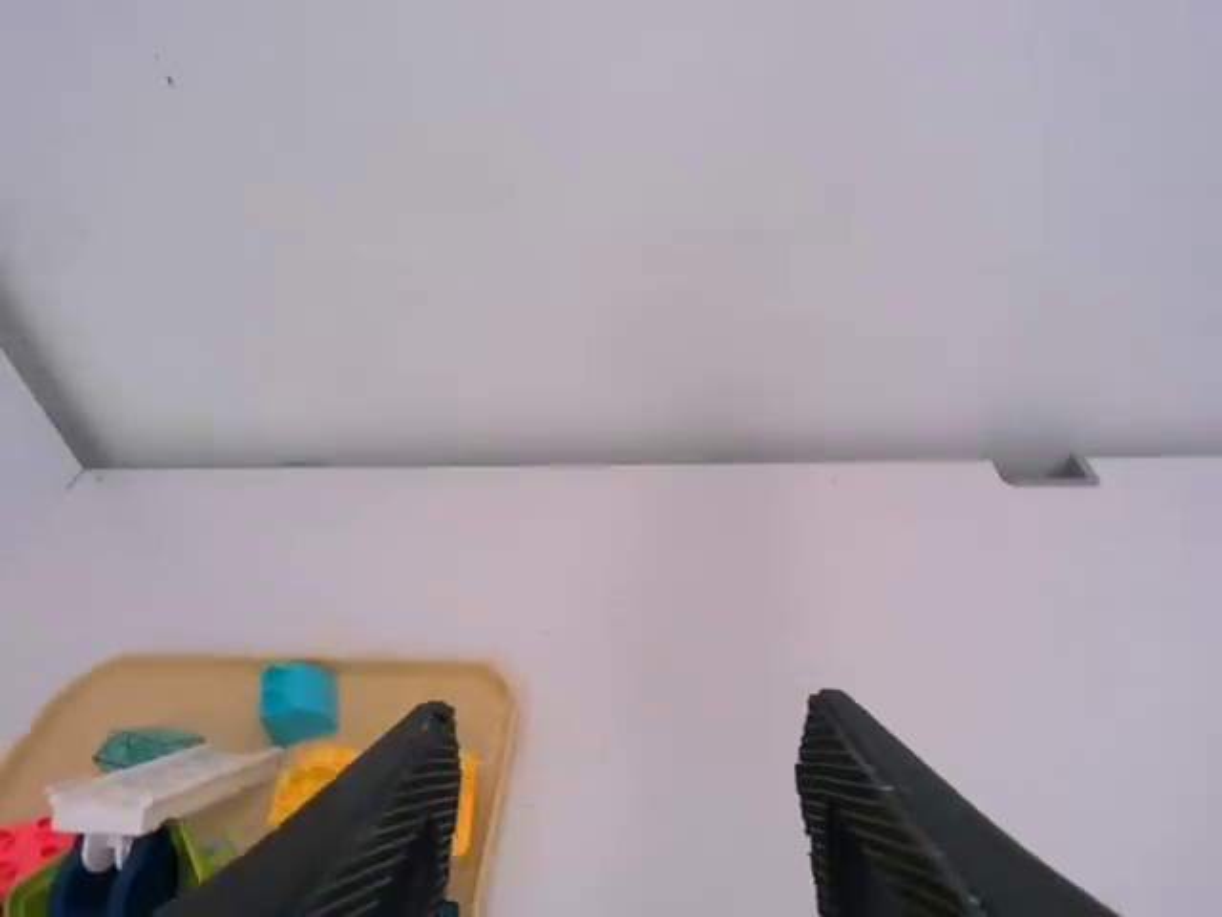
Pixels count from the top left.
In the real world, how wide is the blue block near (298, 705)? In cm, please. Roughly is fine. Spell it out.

Four centimetres.

